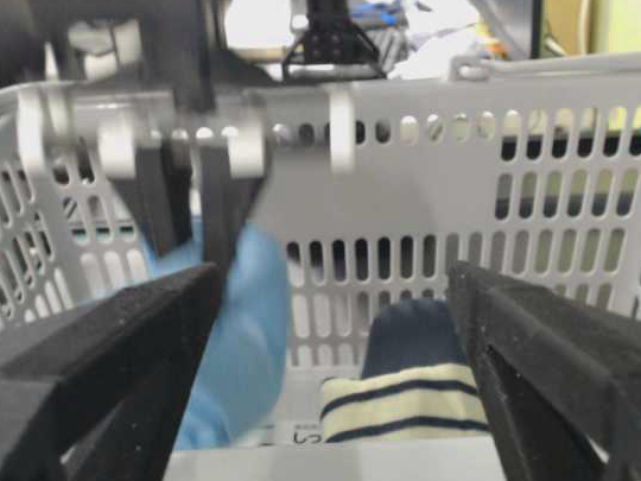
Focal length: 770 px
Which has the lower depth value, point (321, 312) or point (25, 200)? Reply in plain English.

Point (25, 200) is in front.

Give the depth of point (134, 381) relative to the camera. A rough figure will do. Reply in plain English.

Depth: 11 cm.

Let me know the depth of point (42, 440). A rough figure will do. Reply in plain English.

Around 8 cm.

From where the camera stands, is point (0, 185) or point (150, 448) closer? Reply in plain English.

Point (150, 448) is nearer the lens.

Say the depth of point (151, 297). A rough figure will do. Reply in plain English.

Maybe 12 cm.

